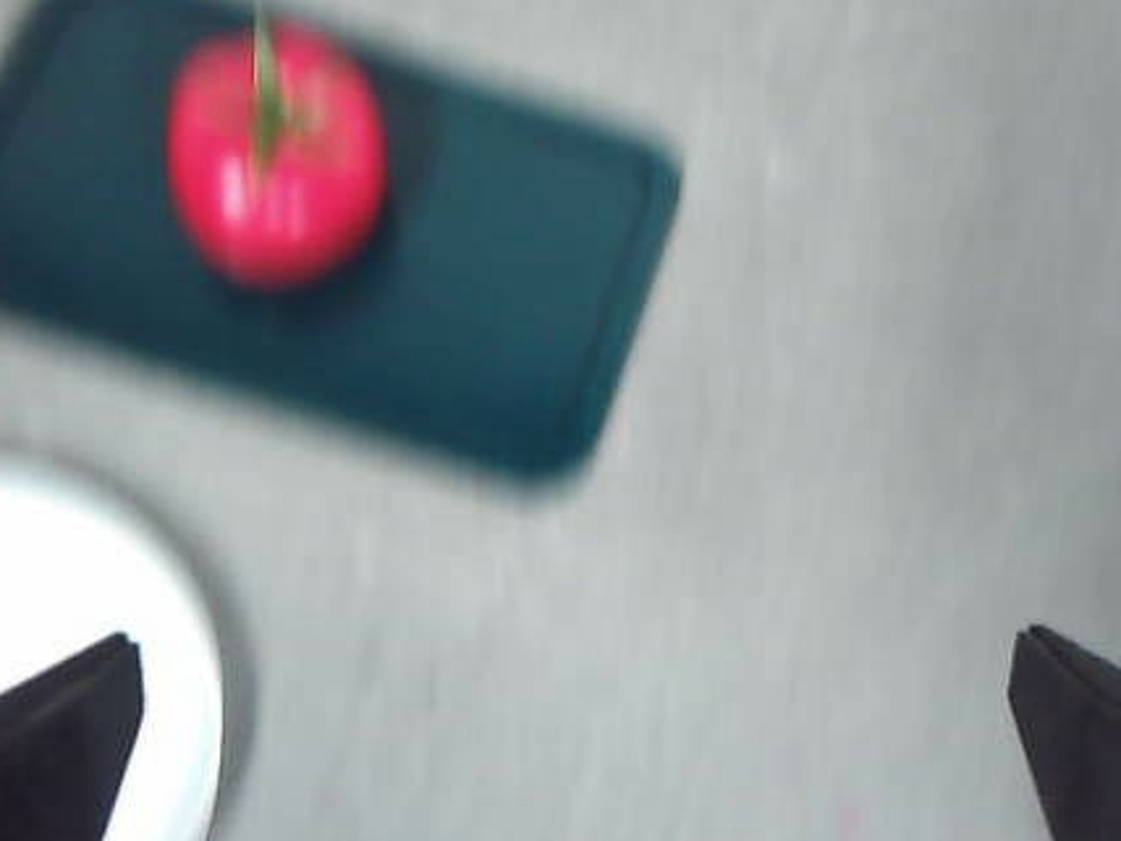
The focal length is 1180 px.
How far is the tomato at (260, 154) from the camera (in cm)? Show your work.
Physical size: about 7.2 cm
Endpoints: (168, 154), (383, 154)
Apparent size = 383 - 168 = 215 px
Distance = focal length * physical size / apparent size = 1180 * 7.2 / 215 = 39.5 cm
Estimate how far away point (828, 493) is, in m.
0.465
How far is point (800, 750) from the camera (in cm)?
43.8
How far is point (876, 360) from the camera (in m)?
0.482
